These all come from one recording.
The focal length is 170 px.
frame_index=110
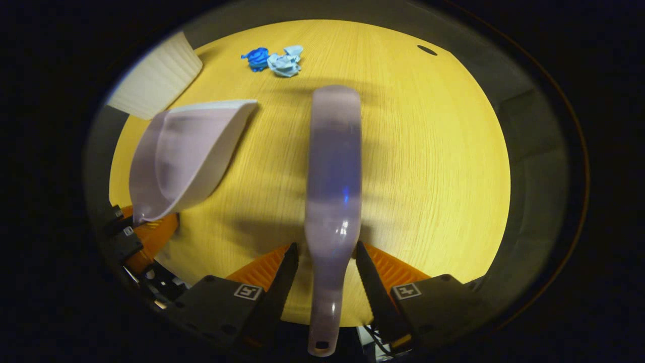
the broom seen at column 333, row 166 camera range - 10.7 cm
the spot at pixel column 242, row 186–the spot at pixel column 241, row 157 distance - 3.5 cm
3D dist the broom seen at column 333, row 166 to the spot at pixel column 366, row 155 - 5.3 cm
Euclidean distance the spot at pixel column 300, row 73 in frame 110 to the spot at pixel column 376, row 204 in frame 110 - 19.1 cm
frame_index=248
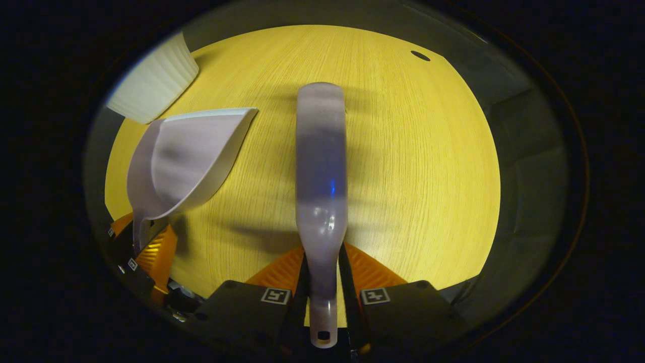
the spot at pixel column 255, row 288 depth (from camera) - 6.5 cm
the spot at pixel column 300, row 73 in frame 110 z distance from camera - 15.0 cm
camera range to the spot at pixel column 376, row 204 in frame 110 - 14.2 cm
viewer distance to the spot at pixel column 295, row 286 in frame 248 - 7.7 cm
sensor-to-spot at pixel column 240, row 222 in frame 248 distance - 13.9 cm
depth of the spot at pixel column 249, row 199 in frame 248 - 14.1 cm
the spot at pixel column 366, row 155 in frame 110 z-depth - 14.5 cm
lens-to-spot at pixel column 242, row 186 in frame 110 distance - 14.9 cm
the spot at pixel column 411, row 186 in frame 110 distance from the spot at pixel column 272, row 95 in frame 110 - 18.5 cm
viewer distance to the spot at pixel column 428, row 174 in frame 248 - 14.4 cm
